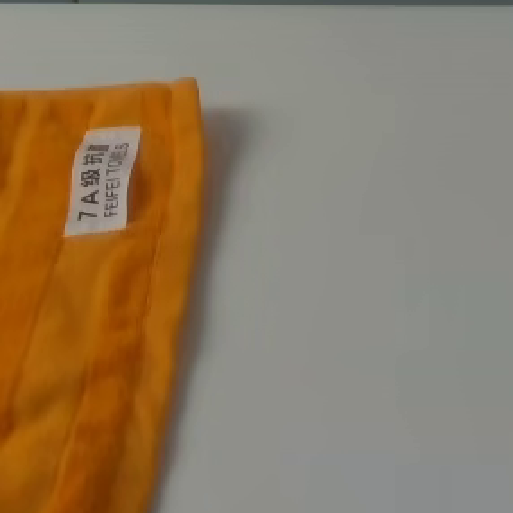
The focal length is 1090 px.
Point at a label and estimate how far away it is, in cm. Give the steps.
Position in the image: (101, 180)
Endpoints: (73, 177), (130, 185)
Size in the image = √((130 − 73)² + (185 − 177)²) = 58 px
Actual size ≈ 2.7 cm
Depth = focal length × actual size / size in the image = 1090 × 2.7 / 58 = 50.7 cm
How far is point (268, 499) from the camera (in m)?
0.411
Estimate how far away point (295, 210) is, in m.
0.508
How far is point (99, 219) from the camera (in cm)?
49.7
